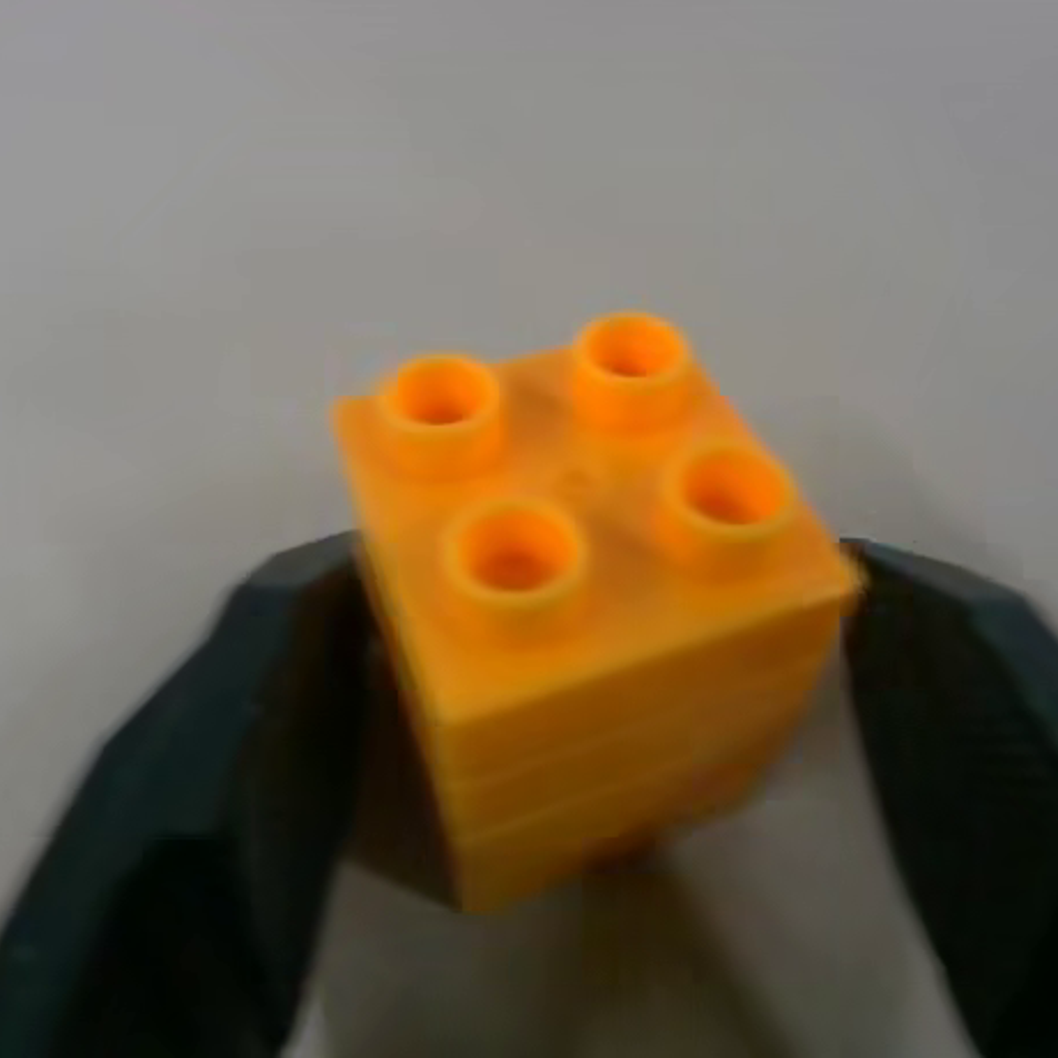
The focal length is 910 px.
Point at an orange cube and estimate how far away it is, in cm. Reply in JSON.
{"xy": [615, 596], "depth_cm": 7.1}
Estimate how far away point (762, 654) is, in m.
0.073
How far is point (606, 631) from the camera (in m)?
0.068
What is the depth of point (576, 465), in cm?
8.1
